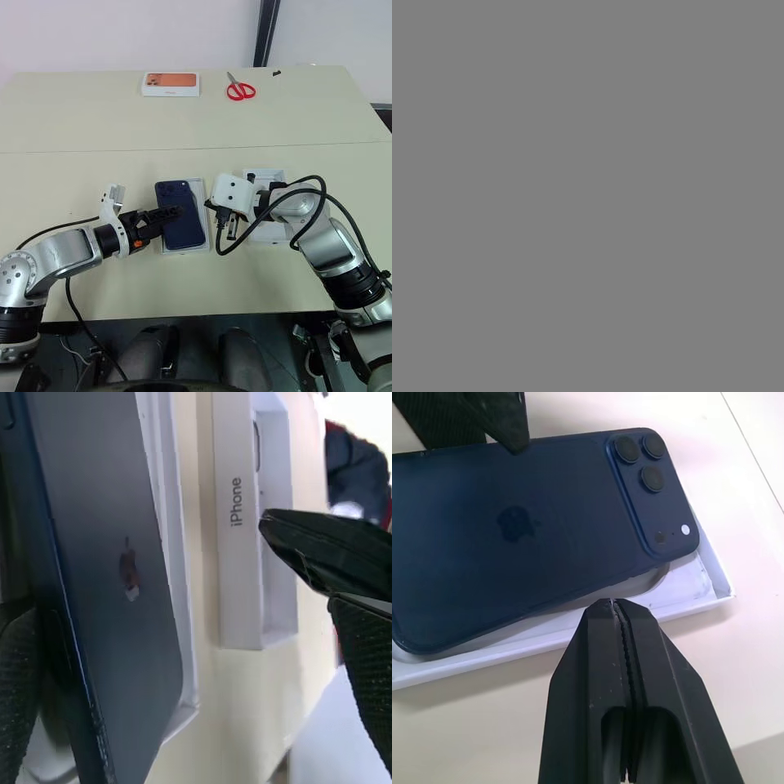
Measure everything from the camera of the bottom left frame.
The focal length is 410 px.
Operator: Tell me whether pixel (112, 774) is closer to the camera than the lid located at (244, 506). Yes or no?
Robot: yes
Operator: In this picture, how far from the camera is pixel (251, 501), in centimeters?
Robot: 25.4 cm
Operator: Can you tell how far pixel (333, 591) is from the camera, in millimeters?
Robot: 165 mm
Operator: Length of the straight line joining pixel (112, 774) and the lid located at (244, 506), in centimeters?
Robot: 19.6 cm
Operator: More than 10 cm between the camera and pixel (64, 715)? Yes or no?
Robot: no
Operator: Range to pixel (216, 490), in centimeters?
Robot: 25.9 cm
